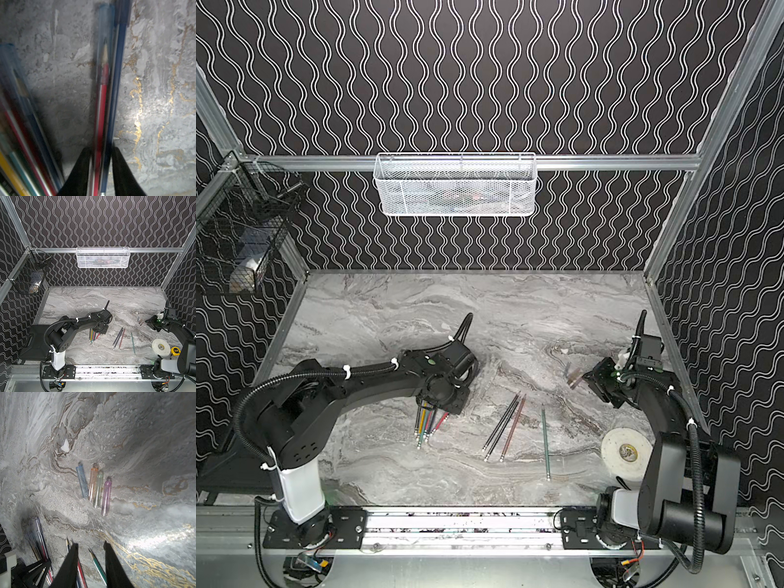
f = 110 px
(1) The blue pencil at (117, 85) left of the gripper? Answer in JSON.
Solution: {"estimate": false}
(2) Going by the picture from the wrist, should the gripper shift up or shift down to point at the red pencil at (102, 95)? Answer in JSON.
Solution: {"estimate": "up"}
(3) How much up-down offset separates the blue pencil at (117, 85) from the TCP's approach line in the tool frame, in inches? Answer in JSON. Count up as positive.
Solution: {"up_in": 2.2}
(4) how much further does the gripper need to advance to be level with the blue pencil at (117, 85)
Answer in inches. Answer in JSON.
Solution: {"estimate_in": 0.5}
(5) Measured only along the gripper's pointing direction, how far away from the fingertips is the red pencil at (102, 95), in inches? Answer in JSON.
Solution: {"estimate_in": 0.4}
